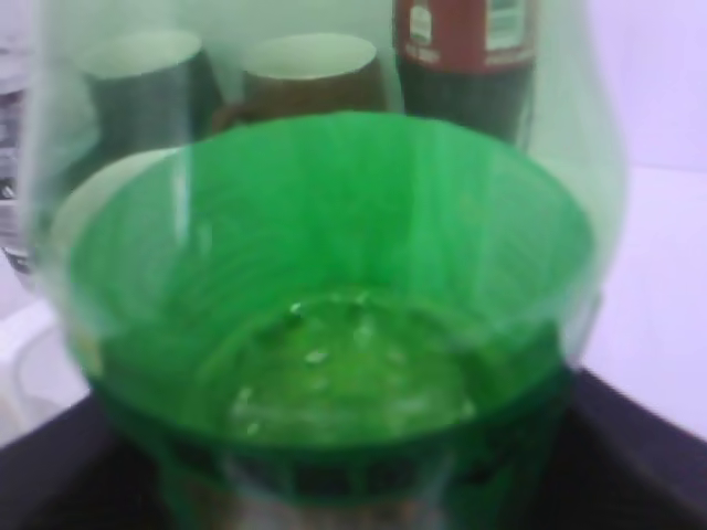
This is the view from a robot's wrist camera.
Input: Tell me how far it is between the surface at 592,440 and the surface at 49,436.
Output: Roughly 7.2 centimetres
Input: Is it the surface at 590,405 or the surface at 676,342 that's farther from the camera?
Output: The surface at 676,342
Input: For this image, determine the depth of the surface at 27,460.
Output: Roughly 6.7 centimetres
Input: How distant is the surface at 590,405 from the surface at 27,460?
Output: Roughly 7.5 centimetres
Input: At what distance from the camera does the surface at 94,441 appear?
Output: Roughly 7.1 centimetres
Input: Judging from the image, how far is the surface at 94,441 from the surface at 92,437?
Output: Roughly 0.1 centimetres
